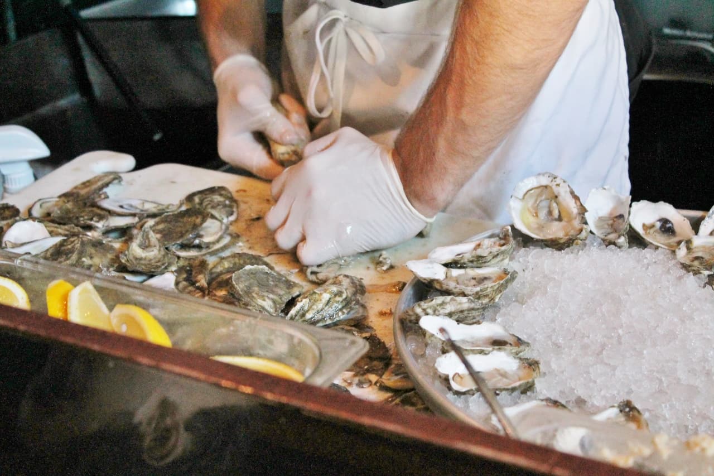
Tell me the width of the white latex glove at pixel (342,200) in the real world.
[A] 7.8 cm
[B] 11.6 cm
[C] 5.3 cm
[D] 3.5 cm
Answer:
[B]
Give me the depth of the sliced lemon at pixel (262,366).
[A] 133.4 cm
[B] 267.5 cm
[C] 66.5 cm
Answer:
[C]
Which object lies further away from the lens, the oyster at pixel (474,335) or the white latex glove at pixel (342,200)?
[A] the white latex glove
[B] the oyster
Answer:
[A]
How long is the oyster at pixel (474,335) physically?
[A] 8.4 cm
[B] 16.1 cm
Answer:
[A]
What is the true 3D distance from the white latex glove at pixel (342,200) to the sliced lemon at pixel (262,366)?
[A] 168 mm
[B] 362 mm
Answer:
[B]
